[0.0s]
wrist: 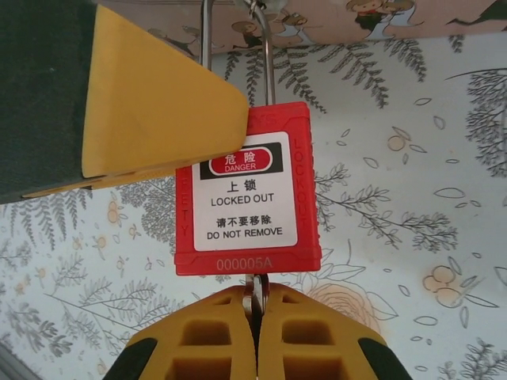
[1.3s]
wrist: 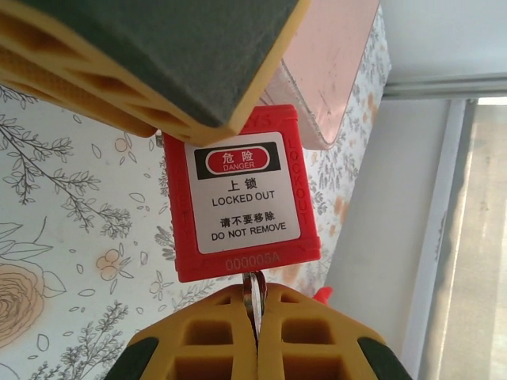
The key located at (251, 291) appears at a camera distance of 8.0cm.
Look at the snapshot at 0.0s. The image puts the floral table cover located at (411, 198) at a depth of 14.3cm.
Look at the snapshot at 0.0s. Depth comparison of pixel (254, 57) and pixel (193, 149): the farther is pixel (254, 57).
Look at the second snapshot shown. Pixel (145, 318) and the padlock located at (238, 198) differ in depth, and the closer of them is the padlock located at (238, 198).
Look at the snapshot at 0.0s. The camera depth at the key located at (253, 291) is 8.3cm.
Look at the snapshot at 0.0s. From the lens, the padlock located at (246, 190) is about 8.3cm away.
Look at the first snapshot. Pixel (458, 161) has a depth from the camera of 13.5cm.
